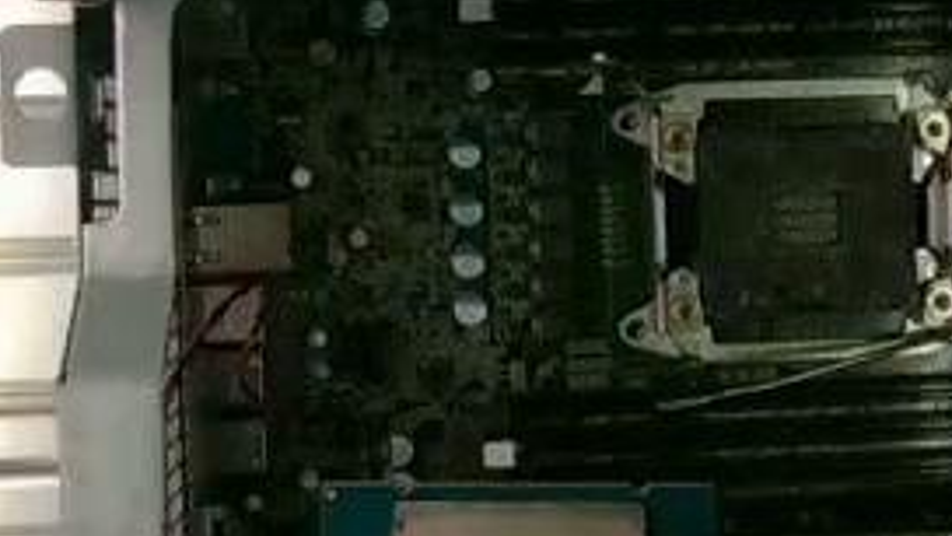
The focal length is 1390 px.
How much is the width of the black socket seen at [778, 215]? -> It measures about 2.3 inches.
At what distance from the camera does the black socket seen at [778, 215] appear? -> The black socket seen at [778, 215] sits about 14.7 inches away.
